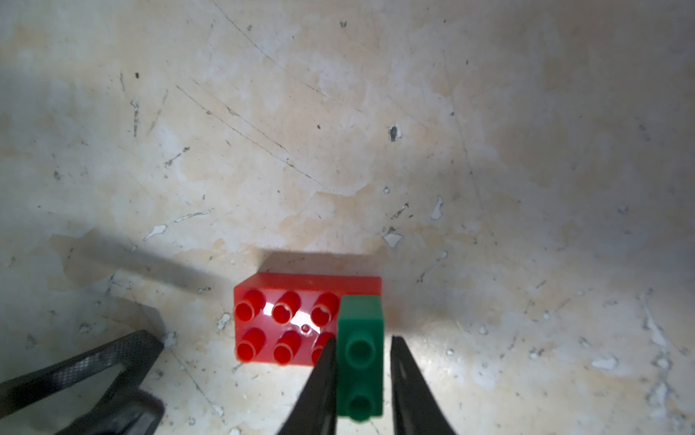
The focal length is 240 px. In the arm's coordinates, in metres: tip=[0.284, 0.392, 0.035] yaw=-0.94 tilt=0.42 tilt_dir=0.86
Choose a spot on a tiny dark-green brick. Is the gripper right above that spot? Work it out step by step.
Tiny dark-green brick: pixel (361, 339)
Spot straight below the gripper: (359, 350)
Offset right in the image: about 0.003 m
Offset up in the image: about 0.016 m
Image right, in the arm's axes = (cos(yaw), sin(yaw)) = (cos(-0.94), sin(-0.94)) = (0.590, -0.808)
Image up, in the arm's axes = (-sin(yaw), cos(yaw)) = (0.808, 0.590)
Move = offset right * image right + offset up * image up = 0.003 * (0.590, -0.808) + 0.016 * (0.808, 0.590) = (0.015, 0.007) m
New position = tip + move = (0.284, 0.392) + (0.015, 0.007) = (0.299, 0.399) m
Length of the move = sqrt(0.015^2 + 0.007^2) = 0.017 m
Lined up (within 0.02 m)? 0.017 < 0.02, so yes
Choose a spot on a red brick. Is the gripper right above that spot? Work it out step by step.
Red brick: pixel (286, 319)
Spot straight below the gripper: (359, 350)
Offset right in the image: about -0.029 m
Offset up in the image: about 0.010 m
Image right, in the arm's axes = (cos(yaw), sin(yaw)) = (cos(-0.94), sin(-0.94)) = (0.590, -0.808)
Image up, in the arm's axes = (-sin(yaw), cos(yaw)) = (0.808, 0.590)
Move = offset right * image right + offset up * image up = -0.029 * (0.590, -0.808) + 0.010 * (0.808, 0.590) = (-0.009, 0.029) m
New position = tip + move = (0.284, 0.392) + (-0.009, 0.029) = (0.275, 0.421) m
Length of the move = sqrt((-0.009)^2 + 0.029^2) = 0.030 m
Lined up (within 0.02 m)? 0.030 >= 0.02, so no
